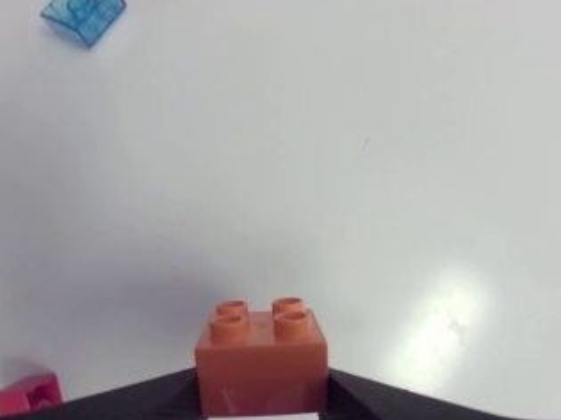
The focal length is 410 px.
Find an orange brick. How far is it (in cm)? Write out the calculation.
Pixel: (262, 349)
Endpoints: (197, 360), (326, 354)
Size in the image = √((326 − 197)² + (360 − 354)²) = 129 px
Actual size ≈ 3.1 cm
Distance from the camera = focal length × actual size ÷ size in the image = 410 × 3.1 ÷ 129 = 9.9 cm
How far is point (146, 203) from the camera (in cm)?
17.9
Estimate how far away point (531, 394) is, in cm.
18.2
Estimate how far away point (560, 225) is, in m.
0.18
